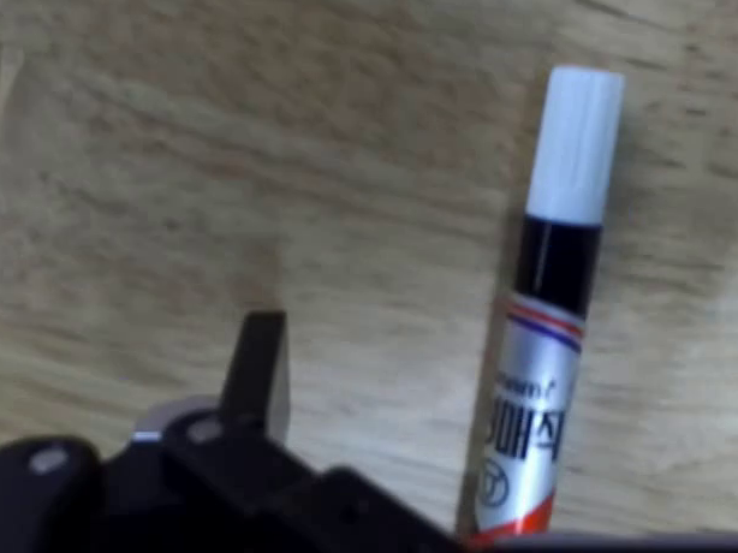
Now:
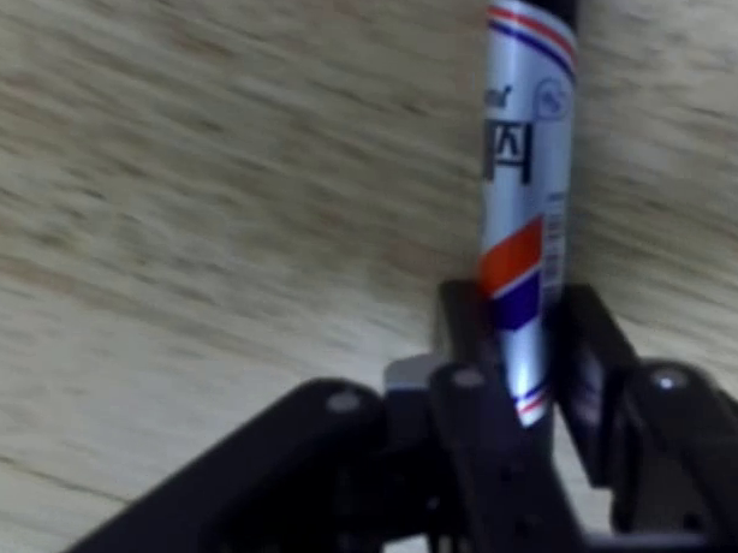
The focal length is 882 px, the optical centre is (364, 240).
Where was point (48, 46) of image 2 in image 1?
[10, 393]
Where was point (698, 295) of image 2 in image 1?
hidden
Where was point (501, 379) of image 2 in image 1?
on the gripper
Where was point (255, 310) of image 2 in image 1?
out of view
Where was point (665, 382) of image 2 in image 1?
on the gripper
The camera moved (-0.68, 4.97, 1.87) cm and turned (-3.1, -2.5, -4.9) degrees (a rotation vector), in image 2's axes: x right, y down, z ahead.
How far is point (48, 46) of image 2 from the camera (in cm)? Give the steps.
Same point in image 1: (10, 393)
Lens distortion: small
Corrected for the turn = (10, 393) rotated by (3.1, 2.5, 4.9) degrees = (47, 314)
Shift in y = 314 - 46 = 268 px
Pixels from centre = 314 - 240 = 74 px
Depth = (focal length · move down - pixels from centre · move ahead) / shift = (882 · 4.97 - 74 · 1.87) / 268 = (4383.54 - 138.38) / 268 = 4245.16 / 268 = 15.8 cm
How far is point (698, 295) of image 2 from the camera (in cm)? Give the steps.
Same point in image 1: hidden, so can't triangulate
Estimated depth ≈ 17.6 cm
